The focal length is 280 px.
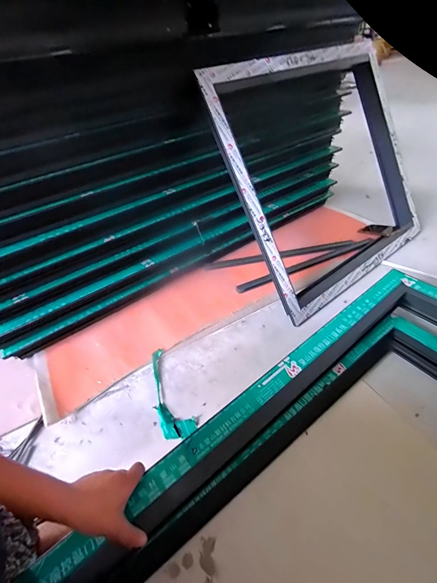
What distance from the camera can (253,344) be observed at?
0.802 meters

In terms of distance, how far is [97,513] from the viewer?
0.358 metres

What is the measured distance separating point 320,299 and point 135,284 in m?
0.589

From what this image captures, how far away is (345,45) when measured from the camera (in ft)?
2.917

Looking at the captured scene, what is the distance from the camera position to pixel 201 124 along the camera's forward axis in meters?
0.754

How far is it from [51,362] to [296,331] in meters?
0.701

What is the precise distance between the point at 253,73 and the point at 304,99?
302 mm

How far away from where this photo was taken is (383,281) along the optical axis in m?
0.753

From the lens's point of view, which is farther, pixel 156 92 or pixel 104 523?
pixel 156 92

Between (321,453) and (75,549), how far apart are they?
0.527m

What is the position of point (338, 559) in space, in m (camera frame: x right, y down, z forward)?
(0.219, 0.492, 0.510)

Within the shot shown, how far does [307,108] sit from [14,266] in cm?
103.0

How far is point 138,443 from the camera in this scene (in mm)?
620

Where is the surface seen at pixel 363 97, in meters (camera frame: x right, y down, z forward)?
(0.529, -0.706, 1.011)

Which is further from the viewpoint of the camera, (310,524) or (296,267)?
(296,267)

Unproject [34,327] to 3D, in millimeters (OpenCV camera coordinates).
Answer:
(-507, 98, 765)

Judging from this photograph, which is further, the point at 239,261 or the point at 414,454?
the point at 239,261

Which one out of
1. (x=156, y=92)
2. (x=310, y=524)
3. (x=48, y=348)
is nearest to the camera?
(x=310, y=524)

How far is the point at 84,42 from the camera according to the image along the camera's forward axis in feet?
1.357

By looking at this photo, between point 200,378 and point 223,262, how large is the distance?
457 mm

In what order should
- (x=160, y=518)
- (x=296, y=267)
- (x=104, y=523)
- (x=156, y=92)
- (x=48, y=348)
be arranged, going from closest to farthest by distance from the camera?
(x=104, y=523)
(x=160, y=518)
(x=156, y=92)
(x=48, y=348)
(x=296, y=267)

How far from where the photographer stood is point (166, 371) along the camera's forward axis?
747 mm

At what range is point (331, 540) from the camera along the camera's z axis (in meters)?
0.538
